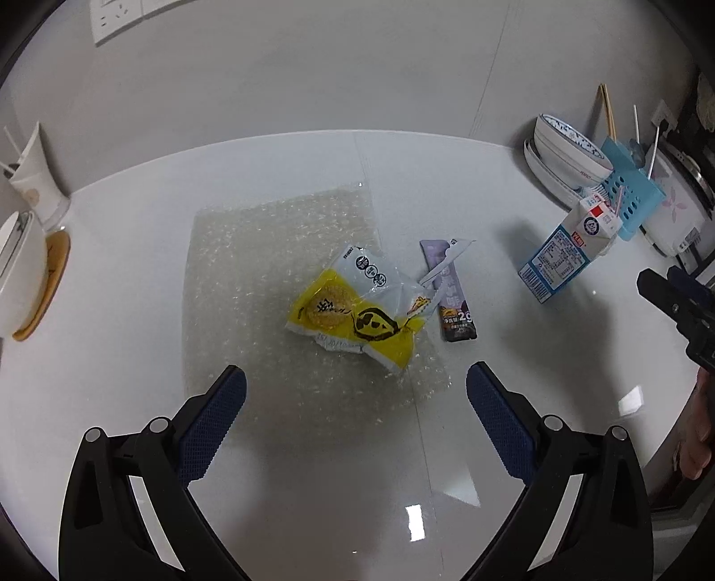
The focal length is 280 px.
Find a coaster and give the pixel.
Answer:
(56, 257)

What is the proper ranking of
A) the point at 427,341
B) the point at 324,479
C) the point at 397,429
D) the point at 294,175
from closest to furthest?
the point at 324,479 → the point at 397,429 → the point at 427,341 → the point at 294,175

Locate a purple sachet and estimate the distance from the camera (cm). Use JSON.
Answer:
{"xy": [454, 295], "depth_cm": 21.4}

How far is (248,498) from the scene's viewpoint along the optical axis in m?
0.135

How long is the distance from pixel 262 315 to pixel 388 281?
3.88 inches

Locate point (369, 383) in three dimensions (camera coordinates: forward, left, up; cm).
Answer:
(18.3, -1.0, -6.1)

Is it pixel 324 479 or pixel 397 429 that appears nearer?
pixel 324 479

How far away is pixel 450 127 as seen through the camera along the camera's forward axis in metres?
0.355

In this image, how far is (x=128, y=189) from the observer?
0.276 metres

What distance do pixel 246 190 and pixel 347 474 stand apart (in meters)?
0.285

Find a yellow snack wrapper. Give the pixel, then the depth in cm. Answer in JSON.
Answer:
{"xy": [353, 313], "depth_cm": 18.5}

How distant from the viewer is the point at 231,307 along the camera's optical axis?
7.97 inches

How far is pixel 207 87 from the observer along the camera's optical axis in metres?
0.242

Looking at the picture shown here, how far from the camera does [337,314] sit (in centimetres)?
18.6

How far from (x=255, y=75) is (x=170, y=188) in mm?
180

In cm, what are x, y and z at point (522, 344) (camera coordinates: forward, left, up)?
(20.4, -14.5, -4.3)

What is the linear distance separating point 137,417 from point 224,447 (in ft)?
0.269

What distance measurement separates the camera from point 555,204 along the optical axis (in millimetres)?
319

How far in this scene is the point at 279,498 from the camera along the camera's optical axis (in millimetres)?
138

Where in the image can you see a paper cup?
(36, 183)
